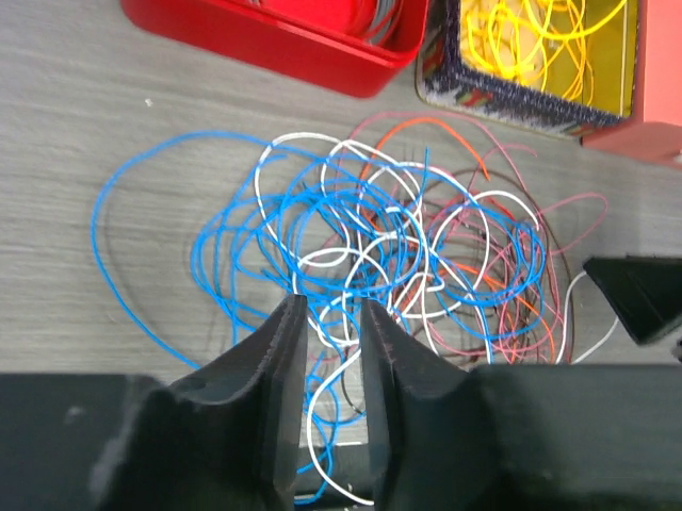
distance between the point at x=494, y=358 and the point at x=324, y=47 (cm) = 25.9
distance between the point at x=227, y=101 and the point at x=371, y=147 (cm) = 10.5
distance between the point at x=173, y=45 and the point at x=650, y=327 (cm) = 37.6
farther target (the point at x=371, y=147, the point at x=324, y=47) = point at x=371, y=147
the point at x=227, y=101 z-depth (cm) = 27.5
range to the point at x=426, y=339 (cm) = 31.2
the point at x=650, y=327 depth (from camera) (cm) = 29.1
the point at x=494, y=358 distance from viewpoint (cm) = 33.2
